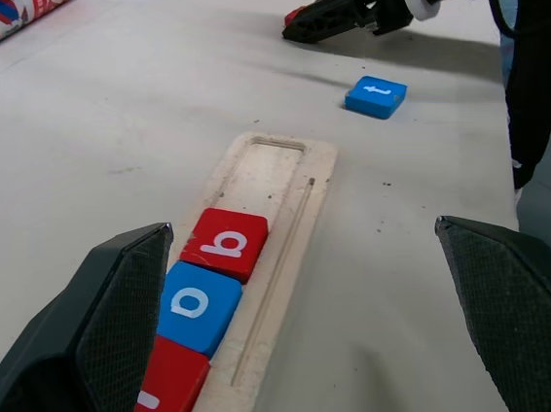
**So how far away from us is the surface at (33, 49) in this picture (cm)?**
34.6 centimeters

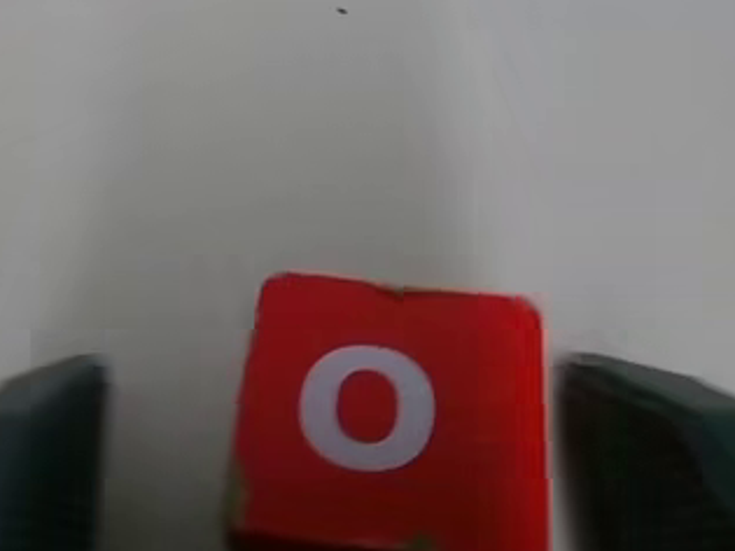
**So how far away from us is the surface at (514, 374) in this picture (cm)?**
9.5 centimeters

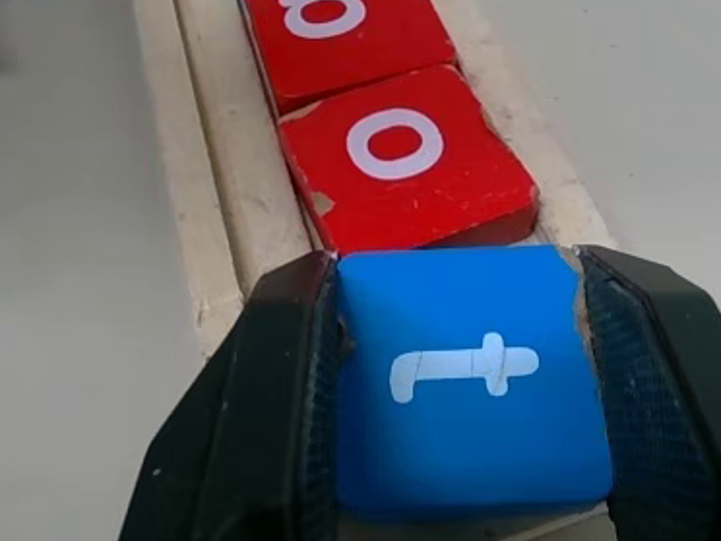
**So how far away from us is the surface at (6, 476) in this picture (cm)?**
10.4 centimeters

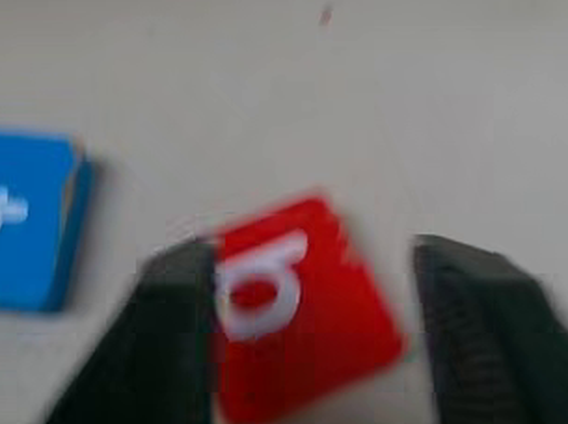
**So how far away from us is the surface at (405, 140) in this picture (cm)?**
13.7 centimeters

